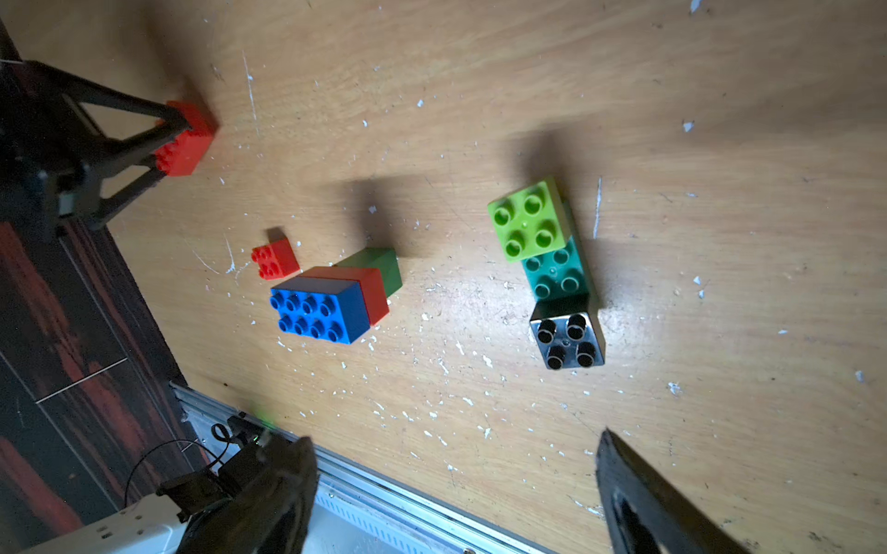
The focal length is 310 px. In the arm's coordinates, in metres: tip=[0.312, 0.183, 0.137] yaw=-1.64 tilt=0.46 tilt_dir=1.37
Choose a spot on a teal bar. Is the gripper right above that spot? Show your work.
Teal bar: at (556, 276)
Going straight down, the gripper lands at: (531, 299)
Offset right in the image ≈ 0.012 m
Offset up in the image ≈ 0.014 m
Image right, in the arm's axes = (cos(yaw), sin(yaw)) = (cos(-1.64), sin(-1.64)) = (-0.069, -0.998)
Image up, in the arm's axes = (-sin(yaw), cos(yaw)) = (0.998, -0.069)
Move = offset right * image right + offset up * image up = 0.012 * (-0.069, -0.998) + 0.014 * (0.998, -0.069) = (0.013, -0.013) m
New position = tip + move = (0.312, 0.183) + (0.013, -0.013) = (0.325, 0.170) m
Length of the move = sqrt(0.013^2 + (-0.013)^2) = 0.018 m
Lined up (within 0.02 m)? 0.018 < 0.02, so yes
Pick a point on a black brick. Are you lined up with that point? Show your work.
Black brick: at (567, 340)
Going straight down, the gripper lands at: (531, 299)
Offset right in the image ≈ 0.024 m
Offset up in the image ≈ -0.011 m
Image right, in the arm's axes = (cos(yaw), sin(yaw)) = (cos(-1.64), sin(-1.64)) = (-0.069, -0.998)
Image up, in the arm's axes = (-sin(yaw), cos(yaw)) = (0.998, -0.069)
Move = offset right * image right + offset up * image up = 0.024 * (-0.069, -0.998) + (-0.011) * (0.998, -0.069) = (-0.013, -0.023) m
New position = tip + move = (0.312, 0.183) + (-0.013, -0.023) = (0.299, 0.160) m
Length of the move = sqrt((-0.013)^2 + (-0.023)^2) = 0.026 m
Lined up (within 0.02 m)? 0.026 >= 0.02, so no
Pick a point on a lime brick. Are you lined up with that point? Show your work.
Lime brick: at (525, 220)
Going straight down, the gripper lands at: (531, 299)
Offset right in the image ≈ -0.003 m
Offset up in the image ≈ 0.047 m
Image right, in the arm's axes = (cos(yaw), sin(yaw)) = (cos(-1.64), sin(-1.64)) = (-0.069, -0.998)
Image up, in the arm's axes = (-sin(yaw), cos(yaw)) = (0.998, -0.069)
Move = offset right * image right + offset up * image up = -0.003 * (-0.069, -0.998) + 0.047 * (0.998, -0.069) = (0.047, 0.000) m
New position = tip + move = (0.312, 0.183) + (0.047, 0.000) = (0.359, 0.183) m
Length of the move = sqrt(0.047^2 + 0.000^2) = 0.047 m
Lined up (within 0.02 m)? 0.047 >= 0.02, so no
